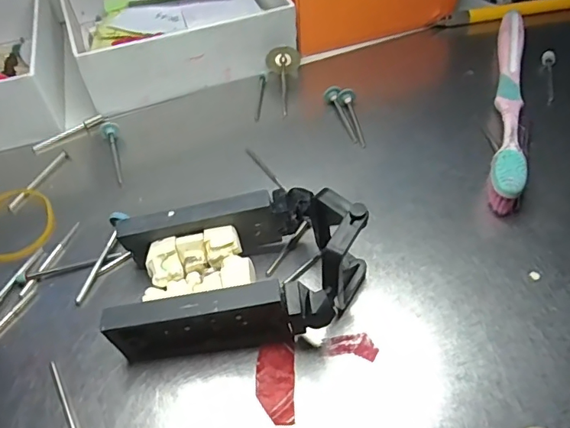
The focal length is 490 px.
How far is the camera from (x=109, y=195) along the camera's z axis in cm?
25.1

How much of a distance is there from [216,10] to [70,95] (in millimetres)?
111

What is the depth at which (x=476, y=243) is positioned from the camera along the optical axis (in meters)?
0.215

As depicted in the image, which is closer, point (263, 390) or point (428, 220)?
point (263, 390)

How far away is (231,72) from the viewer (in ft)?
1.010

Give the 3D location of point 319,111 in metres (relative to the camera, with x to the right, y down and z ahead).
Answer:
(0.020, -0.059, 0.284)

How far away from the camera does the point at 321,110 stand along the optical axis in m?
0.285

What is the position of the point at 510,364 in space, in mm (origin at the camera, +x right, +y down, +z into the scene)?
(82, 55, 179)

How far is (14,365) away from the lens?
0.191 meters

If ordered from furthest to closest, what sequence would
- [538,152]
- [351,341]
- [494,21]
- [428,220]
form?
[494,21] > [538,152] > [428,220] > [351,341]

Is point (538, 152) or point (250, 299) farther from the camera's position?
point (538, 152)

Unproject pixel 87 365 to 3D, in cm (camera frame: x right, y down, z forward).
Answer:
(-7.6, 5.8, 18.8)

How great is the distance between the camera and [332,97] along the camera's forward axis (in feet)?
0.931

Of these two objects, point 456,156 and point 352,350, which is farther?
point 456,156

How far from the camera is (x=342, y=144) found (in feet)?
0.863

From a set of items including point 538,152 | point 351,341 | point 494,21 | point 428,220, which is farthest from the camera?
point 494,21

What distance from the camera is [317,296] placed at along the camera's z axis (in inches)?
6.68

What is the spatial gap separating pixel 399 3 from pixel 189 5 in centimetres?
14.2

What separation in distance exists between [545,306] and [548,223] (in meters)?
0.044

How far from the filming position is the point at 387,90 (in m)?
0.301

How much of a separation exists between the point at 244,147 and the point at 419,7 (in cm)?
16.7

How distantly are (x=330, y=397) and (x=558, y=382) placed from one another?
0.263 ft

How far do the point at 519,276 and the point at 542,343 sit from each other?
30 millimetres
